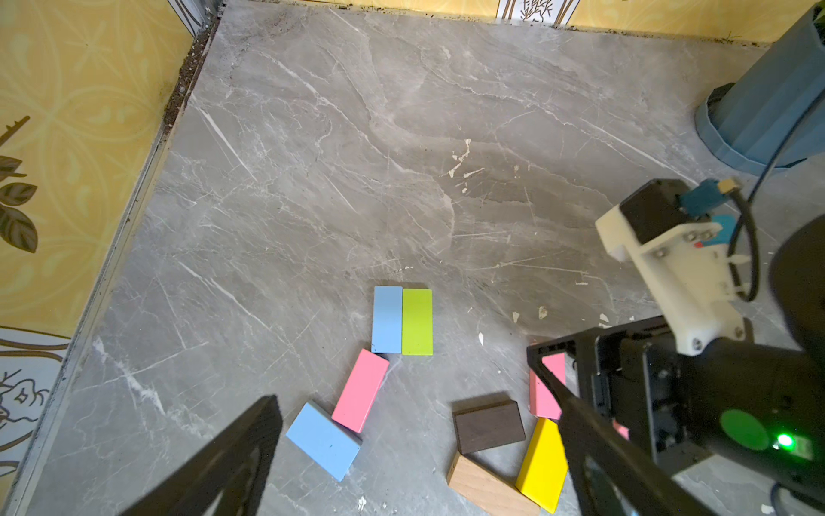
The pink block near [368, 373] is on the left or the right of the end effector?
Answer: Left.
The yellow block near [542, 475] is the target. How far do I shift sideways and vertically to align? Roughly is fine.
Answer: Right 109 millimeters, down 184 millimeters.
How should I move, left or right, to get my gripper in line with the light blue block near [325, 441]?
Answer: Left.
How far are the gripper fingertips from the green block near [417, 327]? Roughly is fine.
Answer: 188 millimeters.
